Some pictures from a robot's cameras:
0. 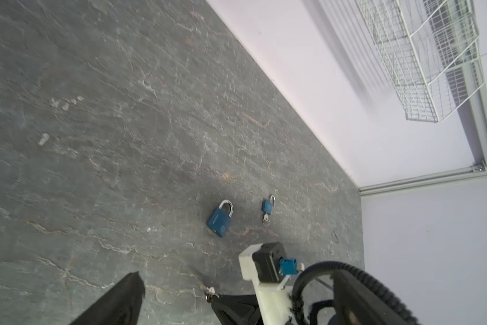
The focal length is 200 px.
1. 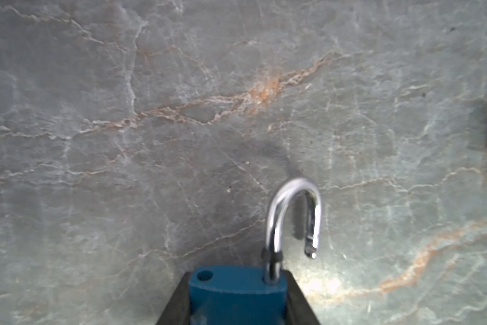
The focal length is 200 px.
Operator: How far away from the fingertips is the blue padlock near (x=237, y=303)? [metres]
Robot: 0.025 m
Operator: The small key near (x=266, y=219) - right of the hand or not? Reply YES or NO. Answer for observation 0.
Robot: YES
